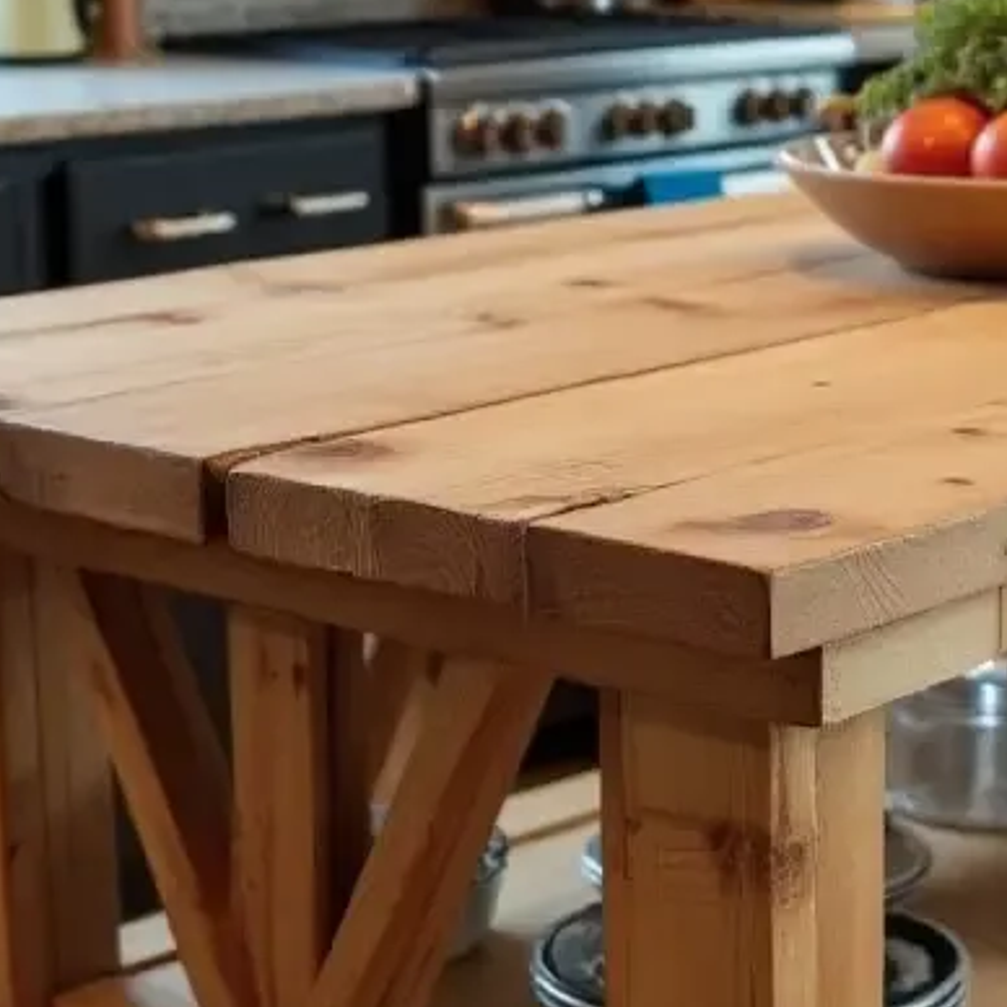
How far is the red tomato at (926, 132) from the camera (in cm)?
217.2
